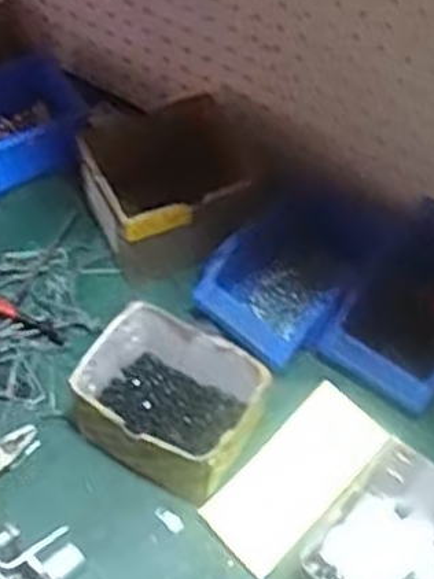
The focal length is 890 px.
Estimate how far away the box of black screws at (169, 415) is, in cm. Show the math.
Edges: (88, 349), (245, 445)
Physical span ≈ 16.6 cm
Apparent span = √((245 − 88)² + (445 − 349)²) = 184 px
Depth = focal length × physical span / apparent span = 890 × 16.6 / 184 = 80.3 cm
